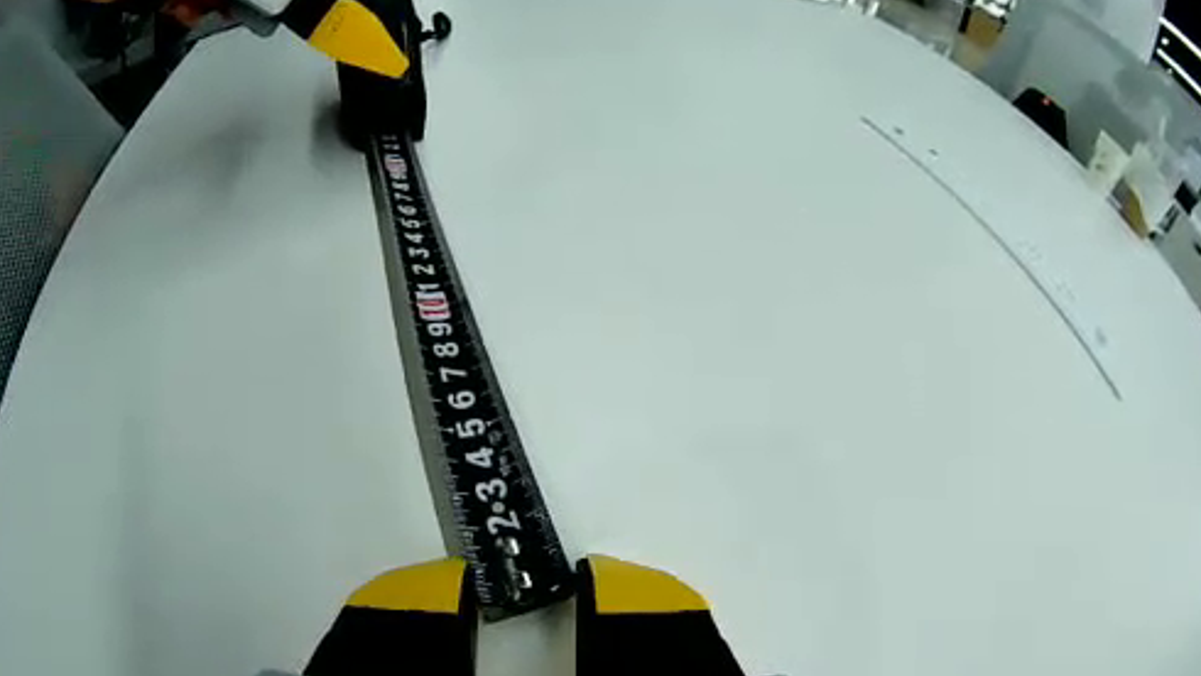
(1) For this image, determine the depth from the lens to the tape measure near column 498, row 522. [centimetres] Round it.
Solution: 12 cm
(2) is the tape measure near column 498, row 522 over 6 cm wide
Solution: no
